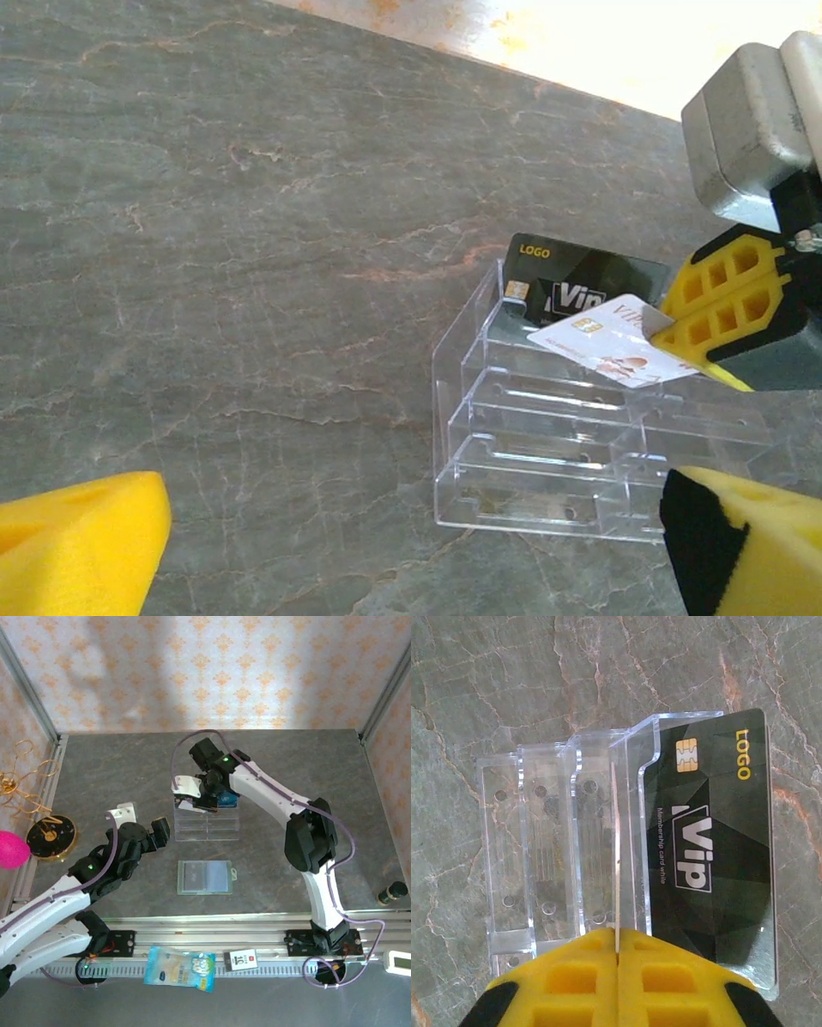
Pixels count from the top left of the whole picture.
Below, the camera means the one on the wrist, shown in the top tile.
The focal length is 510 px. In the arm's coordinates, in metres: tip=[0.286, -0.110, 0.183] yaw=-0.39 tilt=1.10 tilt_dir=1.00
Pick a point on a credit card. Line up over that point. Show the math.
Credit card: at (610, 349)
Going straight down, the gripper lands at: (293, 594)
Offset right in the picture ≈ 0.120 m
Offset up in the picture ≈ 0.094 m
Picture right, in the arm's axes = (cos(yaw), sin(yaw)) = (cos(-0.39), sin(-0.39)) = (0.925, -0.380)
Picture up, in the arm's axes = (-sin(yaw), cos(yaw)) = (0.380, 0.925)
Move = offset right × picture right + offset up × picture up = 0.120 × (0.925, -0.380) + 0.094 × (0.380, 0.925) = (0.147, 0.041) m
Target = tip + move = (0.286, -0.110) + (0.147, 0.041) = (0.433, -0.069) m
Length of the move = √(0.147² + 0.041²) = 0.153 m
Already lined up (within 0.02 m)? 0.153 ≥ 0.02, so no
